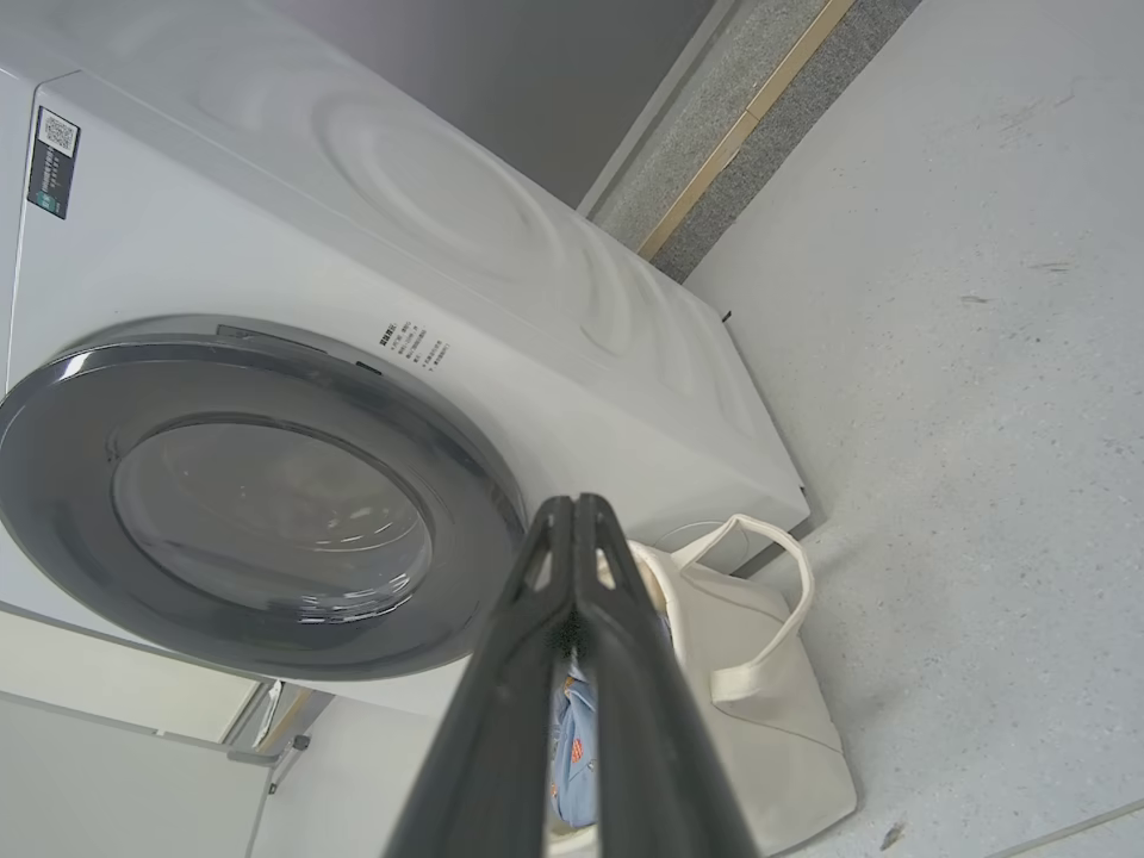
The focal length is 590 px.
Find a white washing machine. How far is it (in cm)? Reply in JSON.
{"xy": [253, 343], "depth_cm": 41.0}
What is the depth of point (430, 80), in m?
1.128
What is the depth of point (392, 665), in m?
0.685
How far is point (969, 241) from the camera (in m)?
0.633
